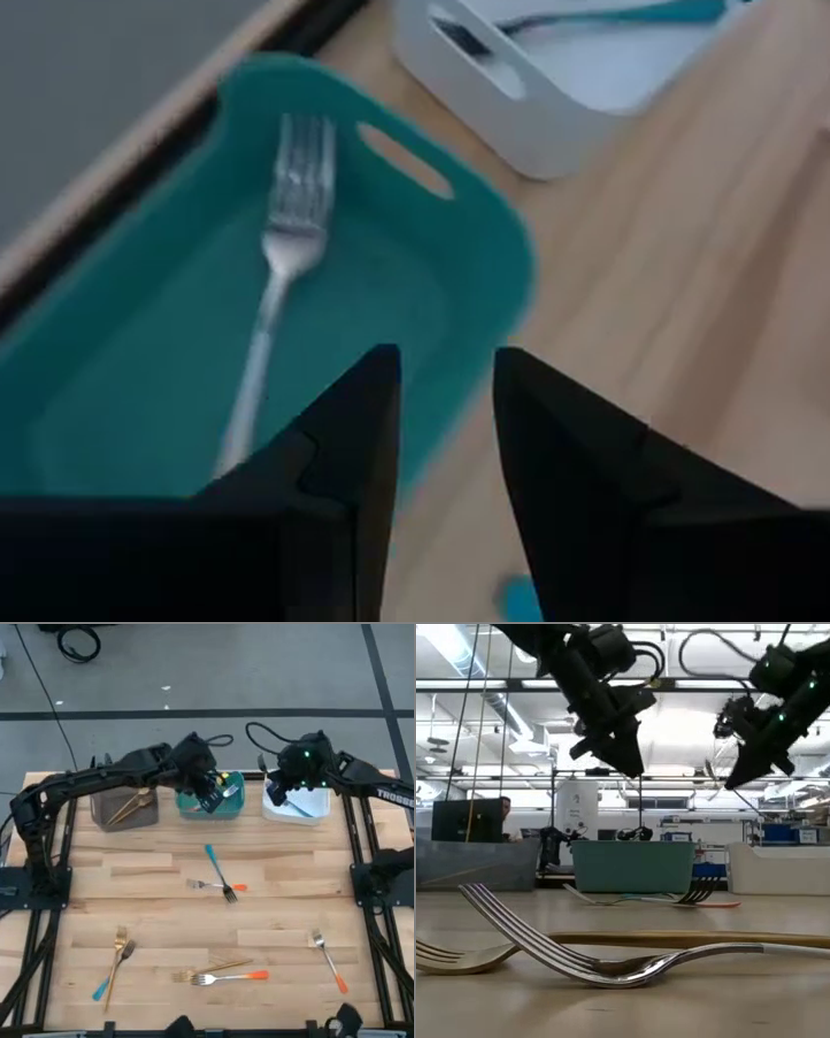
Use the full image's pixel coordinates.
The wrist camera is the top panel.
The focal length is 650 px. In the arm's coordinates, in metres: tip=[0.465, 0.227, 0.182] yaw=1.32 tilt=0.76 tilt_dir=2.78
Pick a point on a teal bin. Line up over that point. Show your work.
Teal bin: pixel (158, 384)
Spot straight below the gripper: (378, 480)
Gap right in the picture ≈ -0.095 m
Gap up in the picture ≈ 0.037 m
Picture right, in the arm's axes = (cos(yaw), sin(yaw)) = (cos(1.32), sin(1.32)) = (0.248, 0.969)
Picture up, in the arm's axes = (-sin(yaw), cos(yaw)) = (-0.969, 0.248)
Move = gap right × picture right + gap up × picture up = -0.095 × (0.248, 0.969) + 0.037 × (-0.969, 0.248) = (-0.059, -0.083) m
New position = tip + move = (0.465, 0.227) + (-0.059, -0.083) = (0.406, 0.144) m
Length of the move = √((-0.059)² + (-0.083)²) = 0.102 m
Lined up before the move (within 0.02 m)? 0.102 ≥ 0.02, so no
